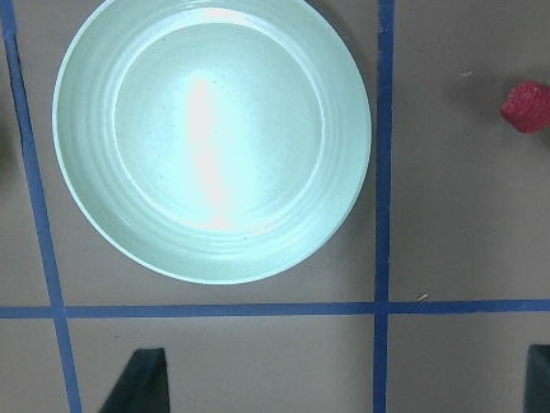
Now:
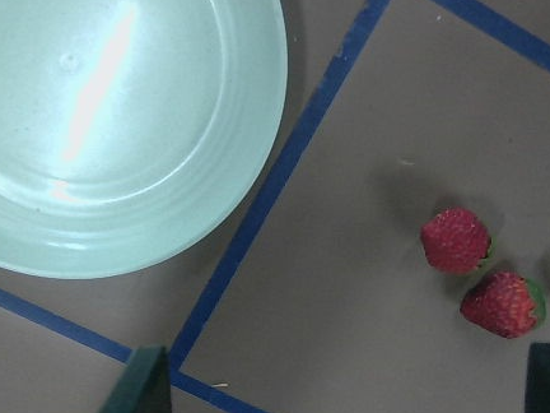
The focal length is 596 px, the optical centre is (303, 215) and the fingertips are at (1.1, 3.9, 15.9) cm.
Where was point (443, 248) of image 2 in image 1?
[522, 115]
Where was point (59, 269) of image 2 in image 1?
[277, 266]
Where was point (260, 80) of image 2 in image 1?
[339, 76]
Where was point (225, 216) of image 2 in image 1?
[364, 176]
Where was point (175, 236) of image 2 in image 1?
[338, 207]
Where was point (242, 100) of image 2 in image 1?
[334, 95]
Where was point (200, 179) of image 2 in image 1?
[334, 161]
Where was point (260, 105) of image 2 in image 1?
[347, 92]
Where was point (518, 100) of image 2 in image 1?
out of view
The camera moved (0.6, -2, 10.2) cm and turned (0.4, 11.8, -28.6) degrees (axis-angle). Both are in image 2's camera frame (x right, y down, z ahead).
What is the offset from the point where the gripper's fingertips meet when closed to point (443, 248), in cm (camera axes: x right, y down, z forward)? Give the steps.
In image 1: (522, 115)
Lens distortion: small
Without the rotation = (522, 115) rotated by (-0.4, -11.8, 28.6) degrees = (414, 206)
Disparity in y = 206 - 248 = -42 px
Pixels from centre = 206 - 215 = -9 px
Depth = (focal length * move down - pixels from centre * move ahead) / disparity = (596 * (-2) - (-9) * 10.2) / (-42) = (-1192 - (-91.8)) / (-42) = -1100.2 / (-42) = 26.2 cm
Right of the camera = (x - centre x) * depth / focal length = (443 - 303) * 26.2 / 596 = 6.2 cm
Down from the camera = (y - centre y) * depth / focal length = (248 - 215) * 26.2 / 596 = 1.5 cm
From the fingertips = (right, down, depth) - fingertips = (6.2, 1.5, 26.2) - (1.1, 3.9, 15.9) = (5.1, -2.4, 10.3) cm
Would the fingertips close on that exact spot? no
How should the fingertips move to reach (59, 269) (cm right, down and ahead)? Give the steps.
In image 1: (277, 266)
Lens distortion: small
Without the rotation = (277, 266) rotated by (-0.4, -11.8, 28.6) degrees = (133, 222)
Disparity in x = 133 - 59 = 74 px
Pixels from centre = 133 - 303 = -170 px
Depth = (focal length * move right - pixels from centre * move ahead) / disparity = (596 * 0.6 - (-170) * 10.2) / 74 = (357.6 - (-1734)) / 74 = 2091.6 / 74 = 28.3 cm
Right of the camera = (x - centre x) * depth / focal length = (59 - 303) * 28.3 / 596 = -11.6 cm
Down from the camera = (y - centre y) * depth / focal length = (269 - 215) * 28.3 / 596 = 2.6 cm
From the fingertips = (right, down, depth) - fingertips = (-11.6, 2.6, 28.3) - (1.1, 3.9, 15.9) = (-12.7, -1.3, 12.4) cm
Would the fingertips close on that exact spot? no
